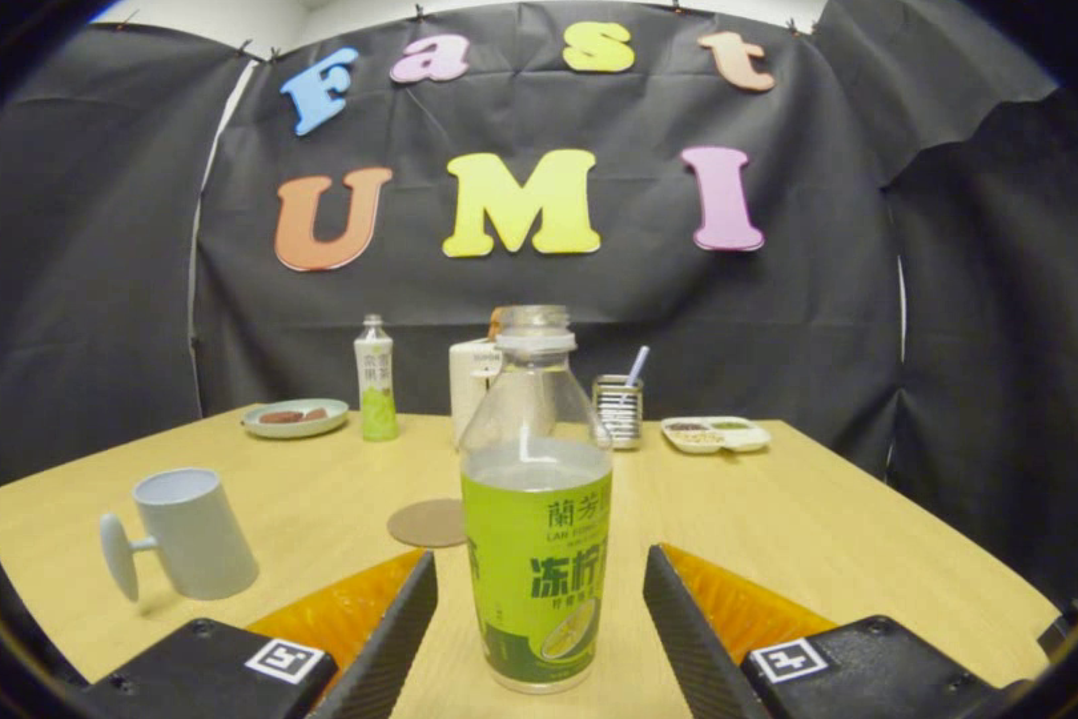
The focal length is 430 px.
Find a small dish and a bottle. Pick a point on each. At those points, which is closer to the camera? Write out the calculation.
Small dish: at (702, 433), depth ≈ 61.2 cm
Bottle: at (537, 440), depth ≈ 15.1 cm
Comparison: 15.1 < 61.2
Answer: bottle
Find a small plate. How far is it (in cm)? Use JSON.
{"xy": [276, 430], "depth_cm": 62.1}
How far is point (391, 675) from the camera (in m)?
0.082
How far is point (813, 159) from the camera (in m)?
0.706
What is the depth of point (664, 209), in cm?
80.3
